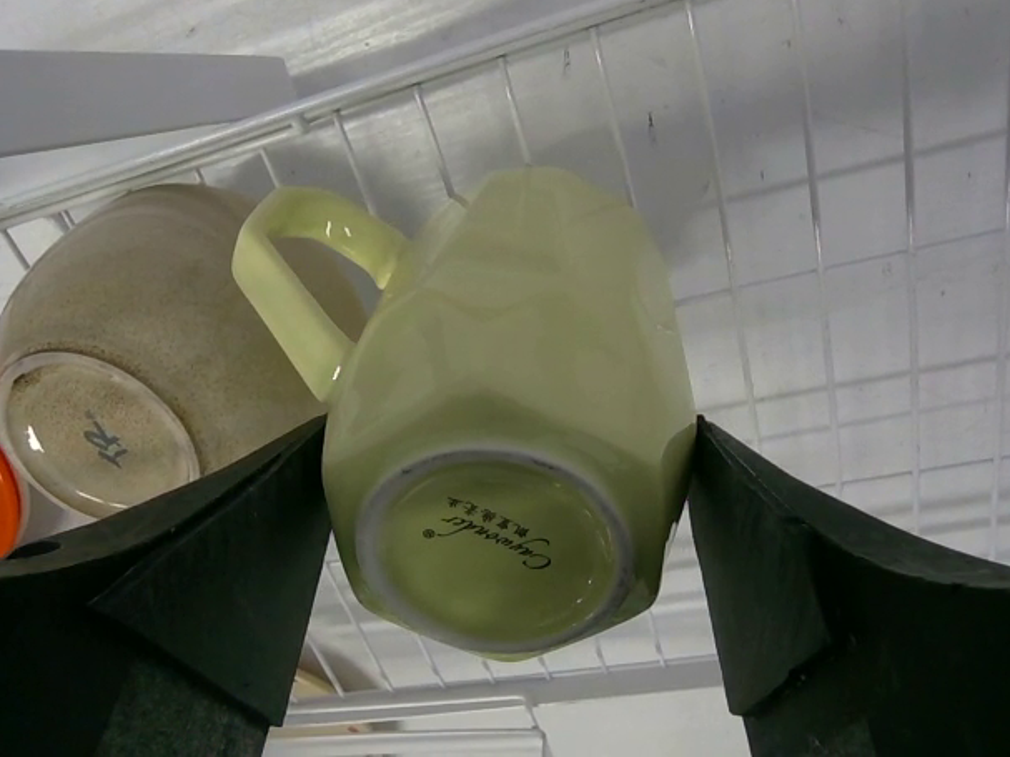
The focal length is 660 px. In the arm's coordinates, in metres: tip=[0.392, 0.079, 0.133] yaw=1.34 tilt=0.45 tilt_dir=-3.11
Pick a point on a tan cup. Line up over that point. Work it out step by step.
Tan cup: at (143, 375)
Going straight down, the gripper lands at: (511, 435)
Offset right in the image ~ -0.098 m
Offset up in the image ~ 0.005 m
Image right, in the arm's axes = (cos(yaw), sin(yaw)) = (cos(1.34), sin(1.34)) = (0.229, 0.973)
Image up, in the arm's axes = (-sin(yaw), cos(yaw)) = (-0.973, 0.229)
Move = offset right * image right + offset up * image up = -0.098 * (0.229, 0.973) + 0.005 * (-0.973, 0.229) = (-0.027, -0.094) m
Goal = tip + move = (0.392, 0.079) + (-0.027, -0.094) = (0.365, -0.015) m
Length of the move = sqrt((-0.027)**2 + (-0.094)**2) = 0.098 m
Lined up before moving (within 0.02 m)? 0.098 >= 0.02, so no
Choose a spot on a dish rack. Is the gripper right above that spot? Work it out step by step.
Dish rack: at (827, 132)
Going straight down, the gripper lands at: (511, 435)
Offset right in the image ~ 0.091 m
Offset up in the image ~ 0.054 m
Image right, in the arm's axes = (cos(yaw), sin(yaw)) = (cos(1.34), sin(1.34)) = (0.229, 0.973)
Image up, in the arm's axes = (-sin(yaw), cos(yaw)) = (-0.973, 0.229)
Move = offset right * image right + offset up * image up = 0.091 * (0.229, 0.973) + 0.054 * (-0.973, 0.229) = (-0.032, 0.101) m
Goal = tip + move = (0.392, 0.079) + (-0.032, 0.101) = (0.360, 0.180) m
Length of the move = sqrt((-0.032)**2 + 0.101**2) = 0.106 m
Lined up (within 0.02 m)? 0.106 >= 0.02, so no
